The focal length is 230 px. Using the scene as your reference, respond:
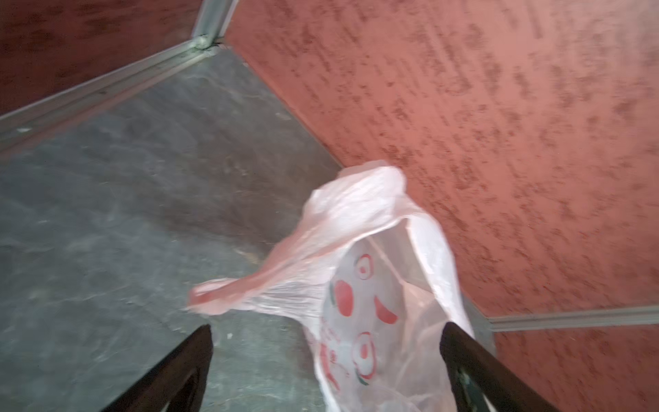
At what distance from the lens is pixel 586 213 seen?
495 mm

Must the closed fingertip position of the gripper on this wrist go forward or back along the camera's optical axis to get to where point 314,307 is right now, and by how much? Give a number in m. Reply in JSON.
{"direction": "forward", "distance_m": 0.111}

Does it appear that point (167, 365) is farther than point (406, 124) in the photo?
No

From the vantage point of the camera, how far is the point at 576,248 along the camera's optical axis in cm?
56.5

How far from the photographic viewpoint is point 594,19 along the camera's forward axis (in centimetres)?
31.3

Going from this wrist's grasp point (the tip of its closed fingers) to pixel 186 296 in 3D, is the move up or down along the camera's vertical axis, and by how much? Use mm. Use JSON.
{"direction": "down", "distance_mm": 44}

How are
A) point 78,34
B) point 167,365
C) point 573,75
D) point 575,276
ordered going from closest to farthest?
point 167,365 < point 78,34 < point 573,75 < point 575,276

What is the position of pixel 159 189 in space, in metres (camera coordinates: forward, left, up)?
(0.275, 0.199, 0.017)

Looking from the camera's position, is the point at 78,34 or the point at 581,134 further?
the point at 581,134

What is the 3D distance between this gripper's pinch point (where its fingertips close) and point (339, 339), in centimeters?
31.8

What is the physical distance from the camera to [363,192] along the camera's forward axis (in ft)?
0.630

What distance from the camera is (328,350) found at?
0.350 m

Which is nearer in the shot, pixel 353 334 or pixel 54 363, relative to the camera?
pixel 54 363

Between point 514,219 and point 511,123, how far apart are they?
24.4 cm

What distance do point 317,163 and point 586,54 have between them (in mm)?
448

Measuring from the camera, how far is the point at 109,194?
0.791ft

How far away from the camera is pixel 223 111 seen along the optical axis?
0.381 metres

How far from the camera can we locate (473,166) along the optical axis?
19.55 inches

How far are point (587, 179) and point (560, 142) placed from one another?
107mm

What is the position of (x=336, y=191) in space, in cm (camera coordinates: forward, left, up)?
(18.6, -0.8, 1.0)

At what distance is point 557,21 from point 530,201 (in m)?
0.328

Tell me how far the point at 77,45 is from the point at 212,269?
0.276 m

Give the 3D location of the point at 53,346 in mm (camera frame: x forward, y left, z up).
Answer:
(183, 217, -106)

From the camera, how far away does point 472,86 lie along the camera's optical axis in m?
0.404

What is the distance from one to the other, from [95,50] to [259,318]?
1.204 ft

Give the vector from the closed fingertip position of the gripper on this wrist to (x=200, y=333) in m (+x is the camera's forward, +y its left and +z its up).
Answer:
(-0.008, 0.048, 0.005)

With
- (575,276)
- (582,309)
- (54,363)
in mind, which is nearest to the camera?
(54,363)
